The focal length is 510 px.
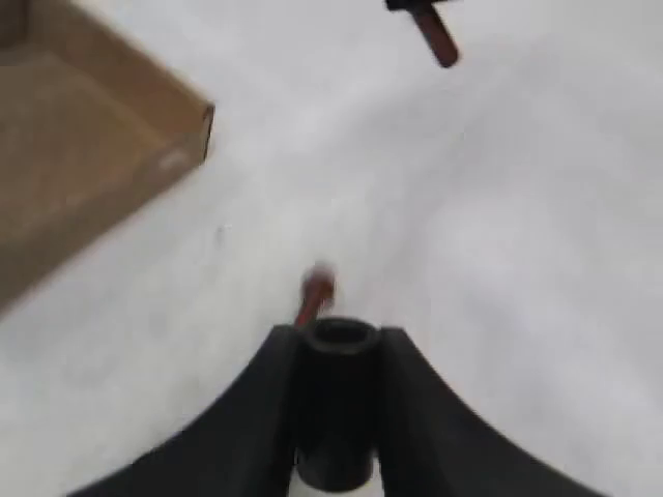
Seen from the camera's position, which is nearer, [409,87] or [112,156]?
[112,156]

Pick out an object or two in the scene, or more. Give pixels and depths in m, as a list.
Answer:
- upright black sleeve (335, 405): 0.104 m
- box (154, 155): 0.273 m

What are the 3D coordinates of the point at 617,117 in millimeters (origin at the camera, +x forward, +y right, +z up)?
(520, 287, 110)

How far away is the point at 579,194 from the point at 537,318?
149mm

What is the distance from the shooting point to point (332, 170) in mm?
351

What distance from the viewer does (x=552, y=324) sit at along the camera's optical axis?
0.32 metres

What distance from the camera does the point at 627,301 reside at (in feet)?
1.15

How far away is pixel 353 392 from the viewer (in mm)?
103

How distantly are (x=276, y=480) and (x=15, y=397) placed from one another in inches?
7.05

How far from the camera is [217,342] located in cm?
24.8

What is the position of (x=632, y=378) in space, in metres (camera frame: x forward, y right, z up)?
(0.306, 0.178, -0.090)

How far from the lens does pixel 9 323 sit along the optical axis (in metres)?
0.23

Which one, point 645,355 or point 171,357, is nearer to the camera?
point 171,357

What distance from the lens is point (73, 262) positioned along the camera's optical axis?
255 millimetres

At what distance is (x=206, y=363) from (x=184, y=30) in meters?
0.28

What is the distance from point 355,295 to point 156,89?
169mm

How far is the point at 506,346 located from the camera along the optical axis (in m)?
0.30

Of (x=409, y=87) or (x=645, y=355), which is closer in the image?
(x=645, y=355)
